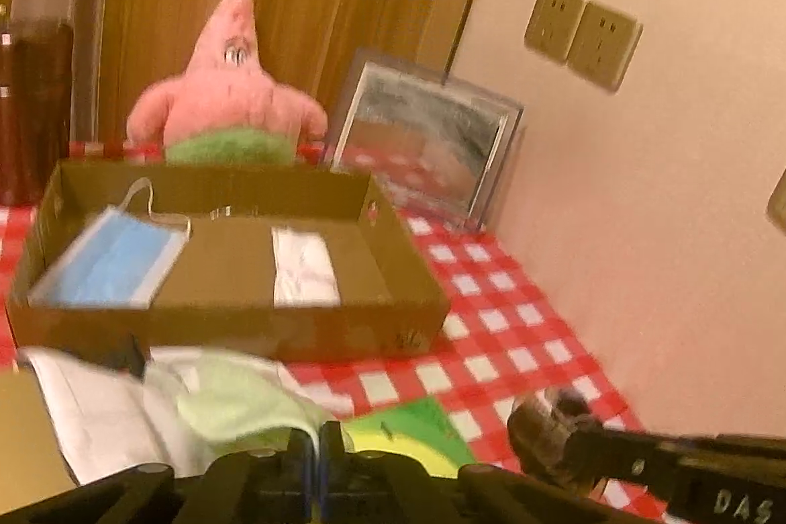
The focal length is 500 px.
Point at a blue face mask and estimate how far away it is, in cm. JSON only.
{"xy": [122, 257], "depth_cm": 44.0}
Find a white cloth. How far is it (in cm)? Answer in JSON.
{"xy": [305, 279], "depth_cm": 44.4}
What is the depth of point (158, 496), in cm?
8.2
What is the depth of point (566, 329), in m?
0.516
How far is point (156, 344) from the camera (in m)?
0.338
